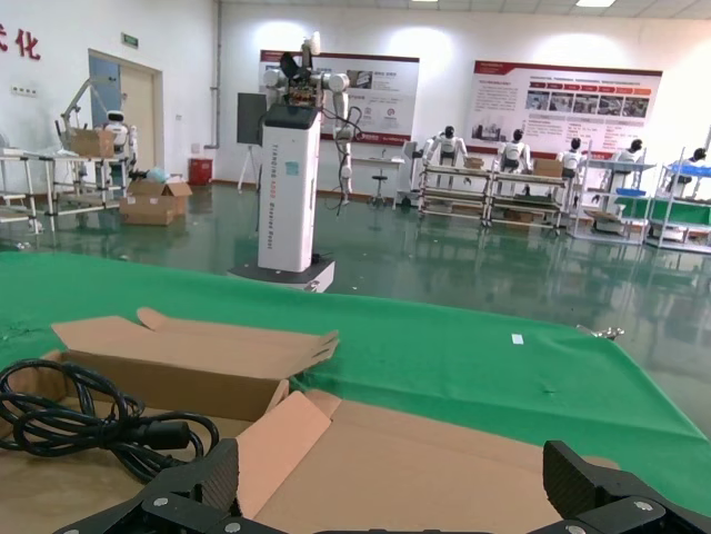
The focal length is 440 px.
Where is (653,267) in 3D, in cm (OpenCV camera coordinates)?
(310.1, -2.1, 451.7)

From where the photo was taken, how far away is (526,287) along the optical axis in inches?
143.17

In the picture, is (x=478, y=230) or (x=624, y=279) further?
(x=478, y=230)

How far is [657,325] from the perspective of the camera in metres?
3.017

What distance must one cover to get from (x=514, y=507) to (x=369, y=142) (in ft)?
21.590

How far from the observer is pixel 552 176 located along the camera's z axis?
575.3cm

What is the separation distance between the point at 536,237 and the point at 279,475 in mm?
5610

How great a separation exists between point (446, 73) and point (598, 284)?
3863 millimetres

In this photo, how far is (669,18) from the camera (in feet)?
18.289

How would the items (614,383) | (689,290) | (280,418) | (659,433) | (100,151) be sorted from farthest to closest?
(100,151)
(689,290)
(614,383)
(659,433)
(280,418)

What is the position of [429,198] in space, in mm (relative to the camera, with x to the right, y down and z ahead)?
(1033, -1025, 6303)

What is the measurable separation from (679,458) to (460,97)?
21.340 ft

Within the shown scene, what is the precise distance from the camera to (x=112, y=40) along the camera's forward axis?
5311 mm

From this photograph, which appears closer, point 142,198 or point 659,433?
point 659,433

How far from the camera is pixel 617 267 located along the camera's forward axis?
440.9 centimetres

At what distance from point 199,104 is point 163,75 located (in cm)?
72.9

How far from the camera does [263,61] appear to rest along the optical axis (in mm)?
6555

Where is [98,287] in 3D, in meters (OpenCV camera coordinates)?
(-0.469, 0.032, 0.780)

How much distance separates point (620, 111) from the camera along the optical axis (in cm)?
589.0

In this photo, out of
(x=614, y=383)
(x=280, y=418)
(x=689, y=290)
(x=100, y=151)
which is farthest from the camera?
(x=100, y=151)

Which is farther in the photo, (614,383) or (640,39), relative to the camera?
(640,39)

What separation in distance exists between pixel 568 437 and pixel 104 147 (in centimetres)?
556.1

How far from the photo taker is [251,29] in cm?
651.8
